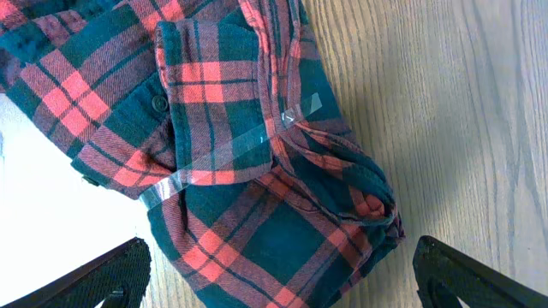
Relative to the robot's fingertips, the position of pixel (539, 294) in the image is lower.
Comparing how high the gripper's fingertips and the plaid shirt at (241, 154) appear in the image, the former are lower.
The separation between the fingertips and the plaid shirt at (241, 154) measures 109 mm.
